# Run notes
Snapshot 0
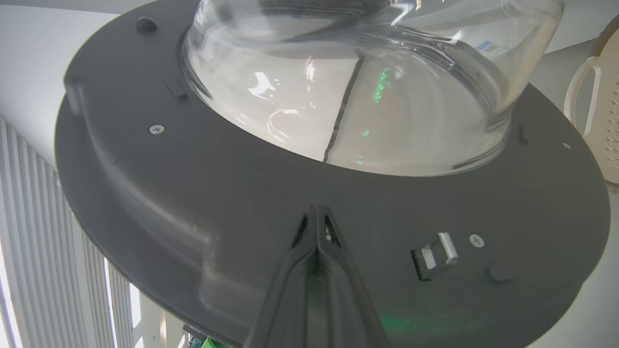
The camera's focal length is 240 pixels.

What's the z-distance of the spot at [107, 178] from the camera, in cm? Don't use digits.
Eleven centimetres
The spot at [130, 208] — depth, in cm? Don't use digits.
Eleven centimetres
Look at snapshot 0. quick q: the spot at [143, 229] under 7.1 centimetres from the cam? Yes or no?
No
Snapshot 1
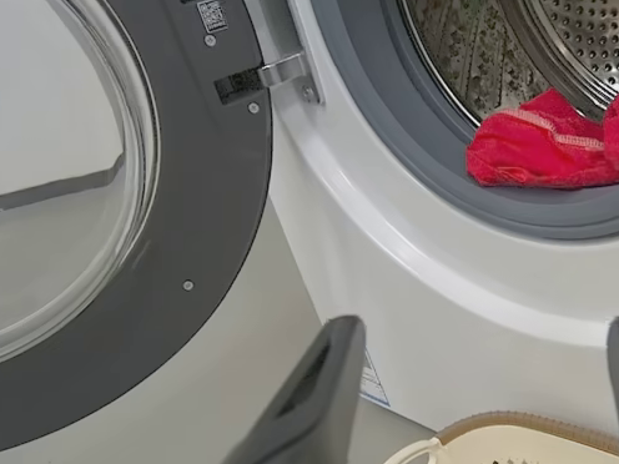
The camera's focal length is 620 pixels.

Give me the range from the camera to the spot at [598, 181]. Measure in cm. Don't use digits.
Forty-one centimetres
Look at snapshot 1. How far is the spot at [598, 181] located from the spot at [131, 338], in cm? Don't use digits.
Thirty-seven centimetres
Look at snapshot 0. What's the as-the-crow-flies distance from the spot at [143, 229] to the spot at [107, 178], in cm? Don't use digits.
Three centimetres
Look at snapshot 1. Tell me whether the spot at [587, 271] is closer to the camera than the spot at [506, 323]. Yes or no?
Yes
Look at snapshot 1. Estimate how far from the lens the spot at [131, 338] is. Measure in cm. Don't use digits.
Fifty-one centimetres
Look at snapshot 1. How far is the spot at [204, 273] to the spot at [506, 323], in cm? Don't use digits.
Twenty-four centimetres
